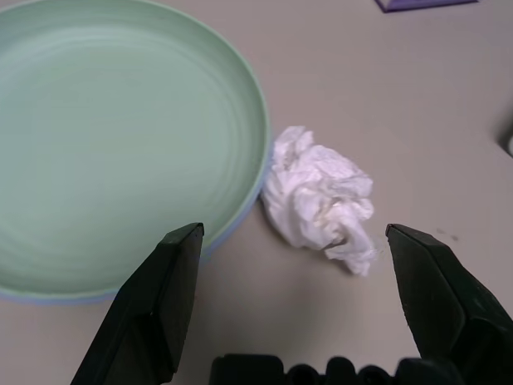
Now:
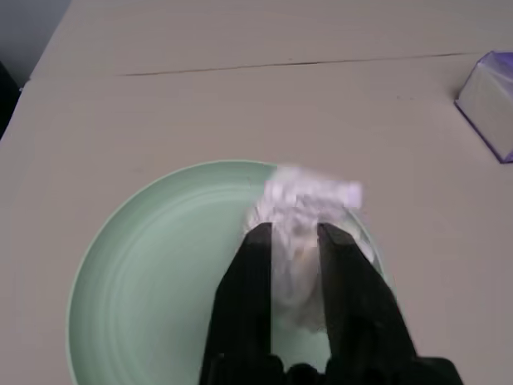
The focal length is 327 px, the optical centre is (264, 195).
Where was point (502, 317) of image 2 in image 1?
[376, 139]
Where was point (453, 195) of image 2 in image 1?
[338, 42]
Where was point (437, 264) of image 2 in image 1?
[321, 102]
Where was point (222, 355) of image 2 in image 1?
on the gripper
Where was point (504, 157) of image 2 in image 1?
[386, 5]
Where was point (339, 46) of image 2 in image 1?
out of view
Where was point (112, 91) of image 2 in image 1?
out of view
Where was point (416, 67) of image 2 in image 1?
out of view
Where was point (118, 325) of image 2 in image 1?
out of view
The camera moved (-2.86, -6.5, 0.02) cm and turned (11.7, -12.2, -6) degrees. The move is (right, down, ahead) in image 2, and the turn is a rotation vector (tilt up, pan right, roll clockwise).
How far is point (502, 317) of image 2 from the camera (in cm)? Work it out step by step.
Match in image 1: (376, 139)
Lens distortion: small
Without the rotation = (376, 139) rotated by (-11.7, 12.2, 6) degrees = (462, 221)
Shift in y = 221 − 317 = -96 px
Pixels from centre = 221 − 195 = 26 px
Depth = (focal length × move down − pixels from centre × move ahead) ÷ shift = (327 × (-6.5) − 26 × 0.02) ÷ (-96) = (-2125.5 − 0.52) ÷ (-96) = -2126.02 ÷ (-96) = 22.1 cm
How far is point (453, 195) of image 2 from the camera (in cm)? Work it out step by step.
Match in image 1: (338, 42)
Lens distortion: small
Without the rotation = (338, 42) rotated by (-11.7, 12.2, 6) degrees = (421, 121)
Shift in y = 121 − 195 = -74 px
Pixels from centre = 121 − 195 = -74 px
Depth = (focal length × move down − pixels from centre × move ahead) ÷ shift = (327 × (-6.5) − (-74) × 0.02) ÷ (-74) = (-2125.5 − (-1.48)) ÷ (-74) = -2124.02 ÷ (-74) = 28.7 cm
